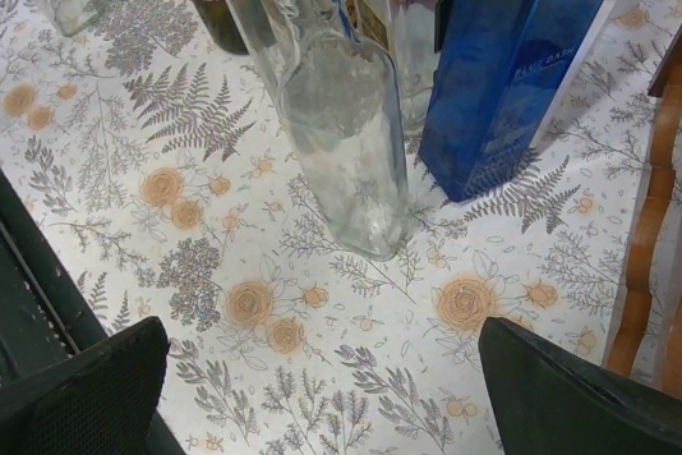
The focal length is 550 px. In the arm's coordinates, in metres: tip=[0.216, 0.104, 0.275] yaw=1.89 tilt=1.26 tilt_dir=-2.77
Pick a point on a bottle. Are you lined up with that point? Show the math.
Bottle: pixel (340, 114)
Spot straight below the gripper: (398, 426)
Error right in the image ~ -0.010 m
Error up in the image ~ 0.137 m
Image right, in the arm's axes = (cos(yaw), sin(yaw)) = (cos(1.89), sin(1.89)) = (-0.314, 0.949)
Image up, in the arm's axes = (-sin(yaw), cos(yaw)) = (-0.949, -0.314)
Move = error right * image right + error up * image up = -0.010 * (-0.314, 0.949) + 0.137 * (-0.949, -0.314) = (-0.127, -0.053) m
New position = tip + move = (0.216, 0.104) + (-0.127, -0.053) = (0.089, 0.051) m
Length of the move = sqrt((-0.127)**2 + (-0.053)**2) = 0.138 m
Lined up (within 0.02 m)? 0.138 >= 0.02, so no
